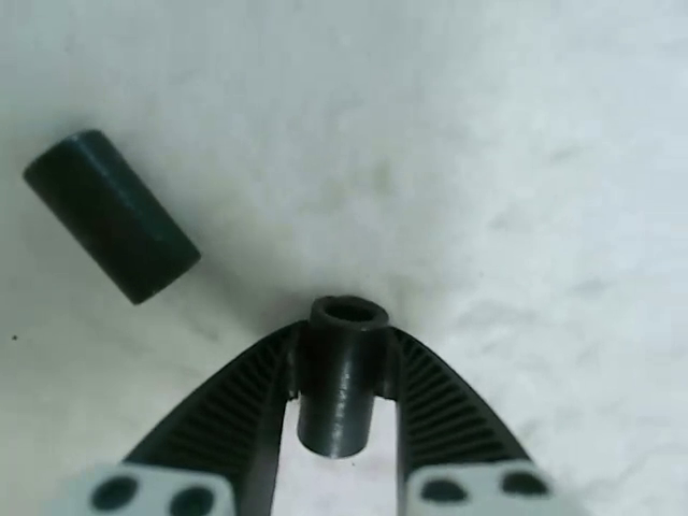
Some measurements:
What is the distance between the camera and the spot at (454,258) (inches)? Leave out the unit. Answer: 5.1
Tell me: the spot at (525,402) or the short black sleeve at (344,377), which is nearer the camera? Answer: short black sleeve at (344,377)
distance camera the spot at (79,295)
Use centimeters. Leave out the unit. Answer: 12.7
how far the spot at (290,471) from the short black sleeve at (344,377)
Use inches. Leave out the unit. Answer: 2.1
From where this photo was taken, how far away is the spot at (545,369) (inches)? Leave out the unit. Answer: 5.6
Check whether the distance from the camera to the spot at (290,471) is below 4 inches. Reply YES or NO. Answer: NO.
